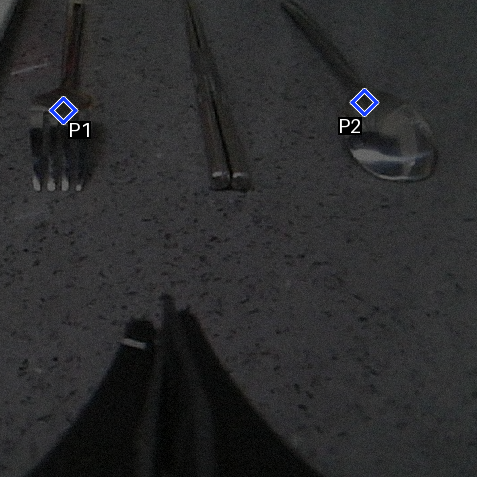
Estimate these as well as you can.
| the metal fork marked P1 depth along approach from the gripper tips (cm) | 13.9 |
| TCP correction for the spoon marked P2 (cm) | right by 8.9, then up by 0.3 |
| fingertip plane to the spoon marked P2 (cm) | 19.1 |
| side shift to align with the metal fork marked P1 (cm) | left by 3.7 |
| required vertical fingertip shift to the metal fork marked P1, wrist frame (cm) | up by 1.2 |
